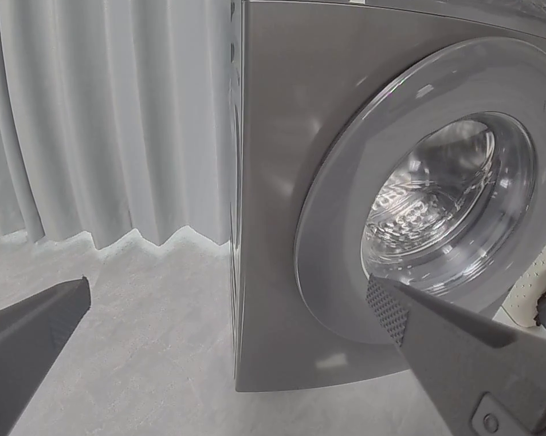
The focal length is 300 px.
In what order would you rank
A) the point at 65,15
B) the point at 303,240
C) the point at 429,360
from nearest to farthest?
1. the point at 429,360
2. the point at 303,240
3. the point at 65,15

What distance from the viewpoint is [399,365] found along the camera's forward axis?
0.662 m

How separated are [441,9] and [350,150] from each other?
18.2 cm

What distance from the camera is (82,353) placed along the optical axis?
63.2 centimetres

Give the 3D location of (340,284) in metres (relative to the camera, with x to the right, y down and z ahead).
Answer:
(0.090, 0.091, 0.416)

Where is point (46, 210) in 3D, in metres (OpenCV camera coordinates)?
(-0.731, 0.015, 0.818)

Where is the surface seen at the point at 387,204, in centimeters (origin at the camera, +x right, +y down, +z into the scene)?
(25.7, -2.2, 67.1)

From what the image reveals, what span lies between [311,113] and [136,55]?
0.595 m

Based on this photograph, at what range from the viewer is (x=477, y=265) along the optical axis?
0.485 metres

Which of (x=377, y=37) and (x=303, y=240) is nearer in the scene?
(x=377, y=37)

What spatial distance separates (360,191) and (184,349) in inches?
23.30

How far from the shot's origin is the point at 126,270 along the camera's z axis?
87.6cm

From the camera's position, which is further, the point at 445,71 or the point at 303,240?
the point at 303,240

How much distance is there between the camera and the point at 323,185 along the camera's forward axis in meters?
0.305

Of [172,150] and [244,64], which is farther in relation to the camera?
[172,150]

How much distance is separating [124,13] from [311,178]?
66.0 cm

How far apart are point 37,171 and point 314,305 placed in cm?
86.4

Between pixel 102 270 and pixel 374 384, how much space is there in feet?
2.638

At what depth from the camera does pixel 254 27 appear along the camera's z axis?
23.5 cm

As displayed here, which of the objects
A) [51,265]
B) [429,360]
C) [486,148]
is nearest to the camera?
[429,360]

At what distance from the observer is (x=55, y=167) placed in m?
0.774

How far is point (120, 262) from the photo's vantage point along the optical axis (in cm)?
89.7

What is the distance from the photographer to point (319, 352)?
1.817ft
